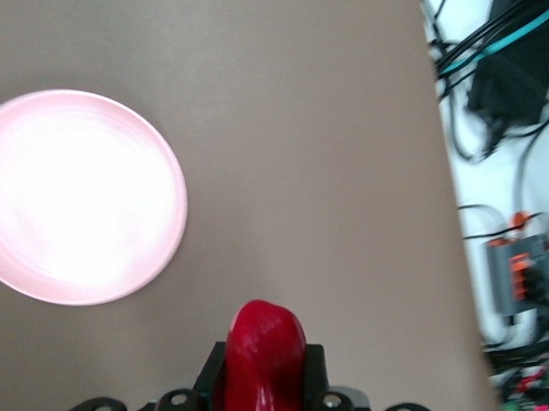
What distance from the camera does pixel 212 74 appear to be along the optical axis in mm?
434

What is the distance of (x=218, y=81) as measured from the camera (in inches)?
17.14

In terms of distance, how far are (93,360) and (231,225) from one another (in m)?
0.200

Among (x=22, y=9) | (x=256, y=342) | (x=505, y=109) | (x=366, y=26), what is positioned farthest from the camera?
(x=505, y=109)

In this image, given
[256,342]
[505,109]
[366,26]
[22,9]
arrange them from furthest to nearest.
[505,109] > [366,26] > [22,9] > [256,342]

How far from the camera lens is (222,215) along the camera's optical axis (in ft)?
1.478

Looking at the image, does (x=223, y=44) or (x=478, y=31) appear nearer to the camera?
(x=223, y=44)

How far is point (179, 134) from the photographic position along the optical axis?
43.4 centimetres

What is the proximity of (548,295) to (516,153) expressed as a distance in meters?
0.181

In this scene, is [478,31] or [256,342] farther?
[478,31]

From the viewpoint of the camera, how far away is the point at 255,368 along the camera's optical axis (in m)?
0.128

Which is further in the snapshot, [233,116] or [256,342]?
[233,116]

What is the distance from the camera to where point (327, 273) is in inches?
18.88

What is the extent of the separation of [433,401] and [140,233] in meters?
0.417

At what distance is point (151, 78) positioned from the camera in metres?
0.423

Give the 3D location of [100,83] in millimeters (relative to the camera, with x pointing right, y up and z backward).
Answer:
(-166, 116, -415)

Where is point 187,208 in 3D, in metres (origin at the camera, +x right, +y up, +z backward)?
(-0.089, -0.003, -0.442)

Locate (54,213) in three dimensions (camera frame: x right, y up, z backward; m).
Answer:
(-0.210, -0.008, -0.412)

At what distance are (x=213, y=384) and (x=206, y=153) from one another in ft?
1.096

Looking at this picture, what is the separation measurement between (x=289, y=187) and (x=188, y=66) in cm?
15.9

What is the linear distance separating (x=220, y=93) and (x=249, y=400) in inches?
14.13

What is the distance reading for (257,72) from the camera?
0.442m

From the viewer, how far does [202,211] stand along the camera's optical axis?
446 mm
